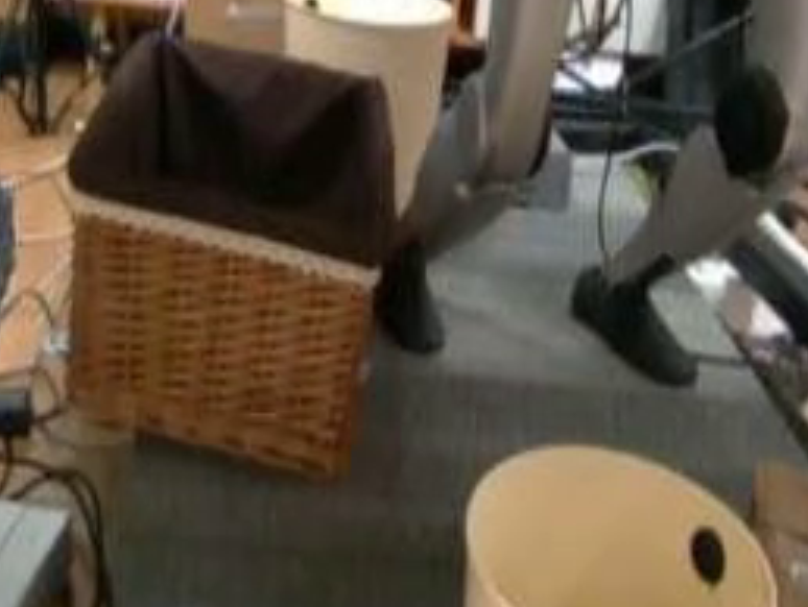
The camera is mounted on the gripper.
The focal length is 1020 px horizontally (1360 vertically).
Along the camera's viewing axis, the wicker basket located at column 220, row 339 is 1.022 m out.
